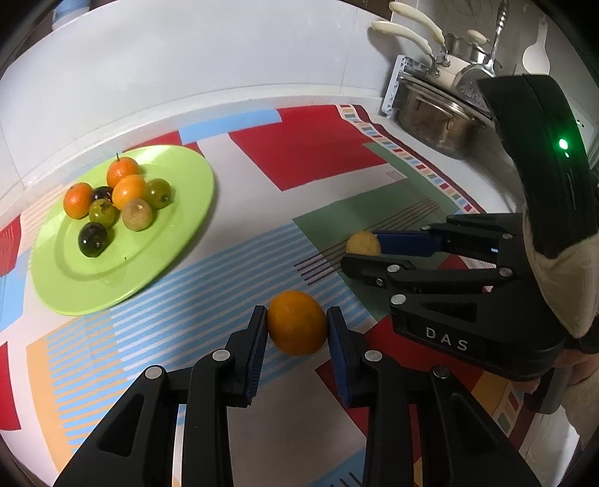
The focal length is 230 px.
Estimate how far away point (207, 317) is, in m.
0.14
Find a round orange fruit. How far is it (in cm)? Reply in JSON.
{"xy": [295, 321], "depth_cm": 10.5}
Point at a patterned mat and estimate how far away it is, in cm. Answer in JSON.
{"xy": [306, 150], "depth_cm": 27.3}
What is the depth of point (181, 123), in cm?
25.4
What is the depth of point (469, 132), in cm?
31.8
